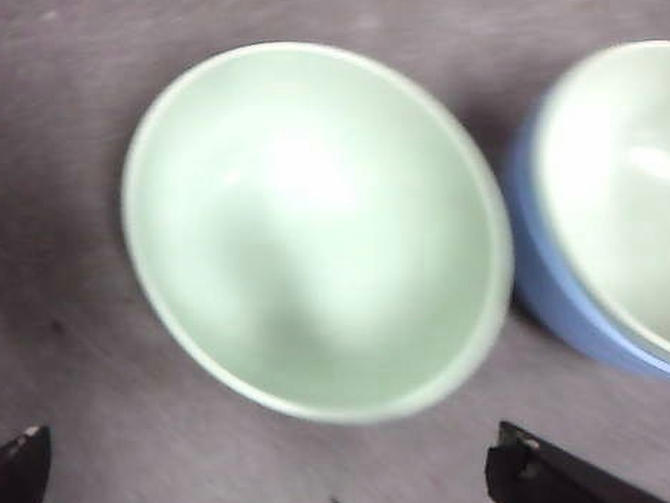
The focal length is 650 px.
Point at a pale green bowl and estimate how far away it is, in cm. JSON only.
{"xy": [315, 220], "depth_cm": 27.9}
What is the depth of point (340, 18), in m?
0.327
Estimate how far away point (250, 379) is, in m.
0.212
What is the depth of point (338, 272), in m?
0.275
